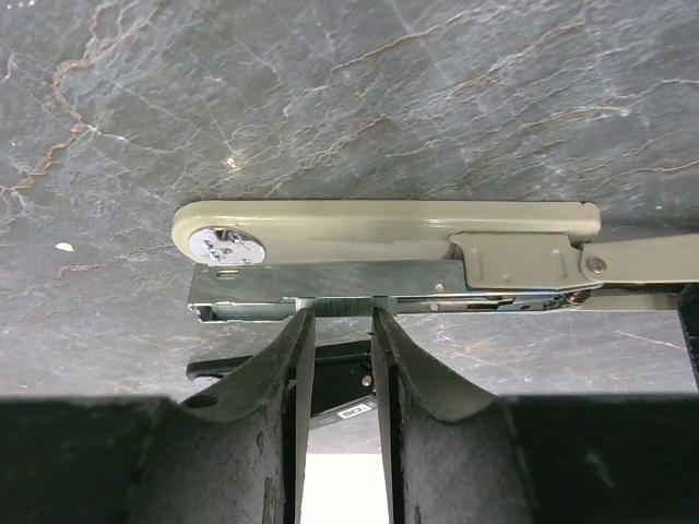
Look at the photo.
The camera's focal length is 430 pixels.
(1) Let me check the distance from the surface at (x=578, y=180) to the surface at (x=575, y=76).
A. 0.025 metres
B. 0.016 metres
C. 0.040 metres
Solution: C
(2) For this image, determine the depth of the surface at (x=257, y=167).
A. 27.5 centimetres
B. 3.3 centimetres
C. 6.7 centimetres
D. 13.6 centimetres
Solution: D
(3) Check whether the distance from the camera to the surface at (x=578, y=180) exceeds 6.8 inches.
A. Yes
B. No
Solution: B
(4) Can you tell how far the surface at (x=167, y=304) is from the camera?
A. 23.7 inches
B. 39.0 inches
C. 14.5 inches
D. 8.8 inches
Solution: D
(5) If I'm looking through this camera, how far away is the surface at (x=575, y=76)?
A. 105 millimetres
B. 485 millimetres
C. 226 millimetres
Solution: A
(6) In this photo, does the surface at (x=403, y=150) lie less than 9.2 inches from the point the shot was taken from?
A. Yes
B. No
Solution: A
